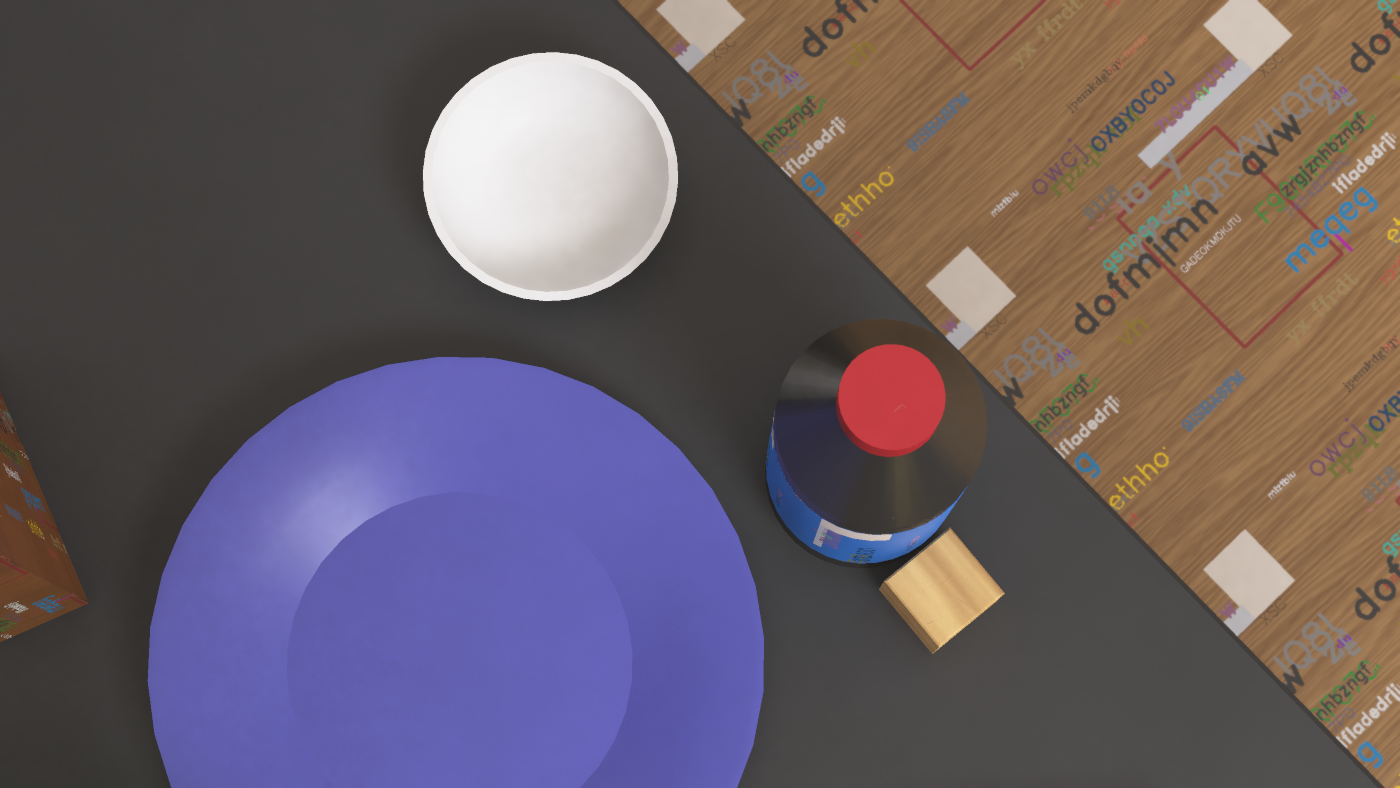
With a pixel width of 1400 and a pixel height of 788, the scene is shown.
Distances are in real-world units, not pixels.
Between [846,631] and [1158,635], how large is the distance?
0.333 feet

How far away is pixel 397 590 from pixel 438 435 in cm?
5.2

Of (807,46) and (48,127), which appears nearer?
(48,127)

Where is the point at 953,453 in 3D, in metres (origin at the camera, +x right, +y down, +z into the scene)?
(0.073, 0.017, 0.893)

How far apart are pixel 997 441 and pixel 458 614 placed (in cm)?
18.5

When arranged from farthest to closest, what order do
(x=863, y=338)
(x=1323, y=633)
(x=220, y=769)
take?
(x=1323, y=633) > (x=220, y=769) > (x=863, y=338)

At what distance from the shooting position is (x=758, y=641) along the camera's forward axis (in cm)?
98.5

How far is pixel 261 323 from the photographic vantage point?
3.346 feet

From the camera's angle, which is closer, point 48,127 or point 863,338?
point 863,338

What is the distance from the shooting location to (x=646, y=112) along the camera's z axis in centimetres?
100.8

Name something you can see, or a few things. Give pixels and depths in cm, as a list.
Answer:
- bottle [873, 442]: 86.1 cm
- block [941, 590]: 98.0 cm

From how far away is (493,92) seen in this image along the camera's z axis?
1.015 m

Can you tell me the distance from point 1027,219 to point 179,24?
3.146 feet

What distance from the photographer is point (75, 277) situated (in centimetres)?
102.2

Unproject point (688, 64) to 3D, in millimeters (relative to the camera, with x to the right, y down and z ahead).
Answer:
(-7, -206, 1933)

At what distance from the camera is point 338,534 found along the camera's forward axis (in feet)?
3.293

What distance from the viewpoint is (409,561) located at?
100.3cm

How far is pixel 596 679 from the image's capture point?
0.997m
